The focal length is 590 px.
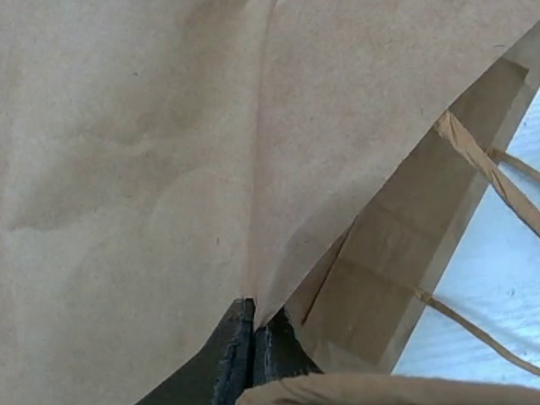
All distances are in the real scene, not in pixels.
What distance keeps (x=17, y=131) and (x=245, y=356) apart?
223mm

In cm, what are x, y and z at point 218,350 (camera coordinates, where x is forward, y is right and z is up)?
(10.7, -0.9, -2.7)

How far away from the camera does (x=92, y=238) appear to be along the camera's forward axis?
28.3 centimetres

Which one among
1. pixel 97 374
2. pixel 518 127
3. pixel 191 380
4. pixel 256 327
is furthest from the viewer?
pixel 97 374

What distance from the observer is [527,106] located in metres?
0.255

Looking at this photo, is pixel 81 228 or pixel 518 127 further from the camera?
pixel 81 228

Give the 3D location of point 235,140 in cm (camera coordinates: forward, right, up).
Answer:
(26.7, -1.5, 2.8)

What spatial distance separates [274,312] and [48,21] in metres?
0.216

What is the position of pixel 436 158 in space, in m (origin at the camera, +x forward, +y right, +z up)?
(0.266, 0.077, 0.020)

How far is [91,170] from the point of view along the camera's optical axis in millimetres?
280

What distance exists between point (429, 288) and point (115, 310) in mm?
148

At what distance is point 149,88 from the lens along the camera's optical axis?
0.902 feet

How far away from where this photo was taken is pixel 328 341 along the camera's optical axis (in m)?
0.280

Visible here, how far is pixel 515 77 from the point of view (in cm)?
25.5

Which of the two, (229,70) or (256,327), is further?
(229,70)

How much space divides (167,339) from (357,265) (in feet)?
0.316

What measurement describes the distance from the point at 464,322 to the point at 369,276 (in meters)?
0.048

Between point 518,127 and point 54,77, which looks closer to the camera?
point 518,127

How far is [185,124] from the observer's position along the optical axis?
275mm

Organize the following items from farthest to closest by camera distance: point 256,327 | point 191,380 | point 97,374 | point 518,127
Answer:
point 97,374
point 518,127
point 256,327
point 191,380

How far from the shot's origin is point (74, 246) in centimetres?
28.4

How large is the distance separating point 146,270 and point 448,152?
5.94 inches

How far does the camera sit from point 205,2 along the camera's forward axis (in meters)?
0.269
